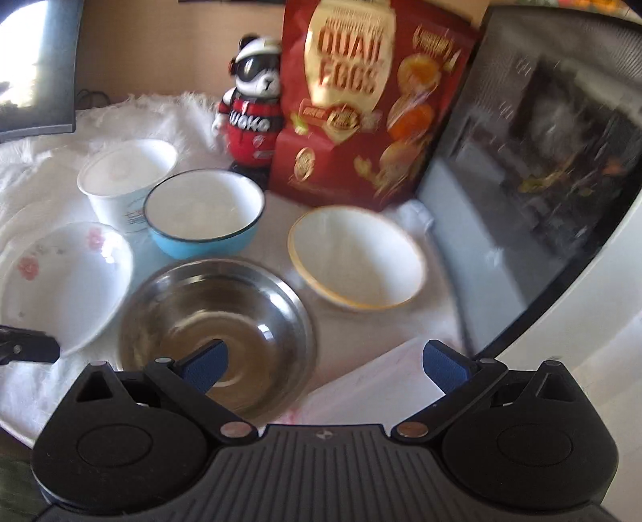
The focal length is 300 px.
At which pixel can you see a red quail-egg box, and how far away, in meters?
(360,100), 0.336 meters

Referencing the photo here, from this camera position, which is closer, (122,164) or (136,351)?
(136,351)

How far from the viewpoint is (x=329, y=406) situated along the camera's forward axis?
0.257 meters

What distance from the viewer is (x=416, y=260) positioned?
1.101 ft

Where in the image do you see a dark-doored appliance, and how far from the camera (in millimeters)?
(542, 161), 236 millimeters

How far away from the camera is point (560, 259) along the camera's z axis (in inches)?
7.39

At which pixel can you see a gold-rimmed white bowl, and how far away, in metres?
[357,256], 0.370 metres

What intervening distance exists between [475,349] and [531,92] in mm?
301

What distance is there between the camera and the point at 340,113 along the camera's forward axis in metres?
0.341

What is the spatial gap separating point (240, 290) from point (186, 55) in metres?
0.443

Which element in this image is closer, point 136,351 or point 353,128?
point 136,351

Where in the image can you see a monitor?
[36,63]

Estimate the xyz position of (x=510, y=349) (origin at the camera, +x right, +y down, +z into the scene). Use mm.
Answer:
(175, 72, 235)

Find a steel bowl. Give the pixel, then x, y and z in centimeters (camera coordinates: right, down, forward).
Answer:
[216, 329], at (-10.4, 5.6, 27.9)

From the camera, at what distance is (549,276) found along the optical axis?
0.199 m

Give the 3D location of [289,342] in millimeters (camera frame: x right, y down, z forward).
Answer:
(-29, 62, 260)

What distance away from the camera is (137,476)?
1.41 inches

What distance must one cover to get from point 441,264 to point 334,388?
21.7 centimetres

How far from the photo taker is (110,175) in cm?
34.5

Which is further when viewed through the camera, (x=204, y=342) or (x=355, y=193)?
(x=355, y=193)

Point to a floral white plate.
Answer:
[60, 281]

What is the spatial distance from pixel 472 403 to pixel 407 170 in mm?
442

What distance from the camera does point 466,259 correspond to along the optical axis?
1.107ft
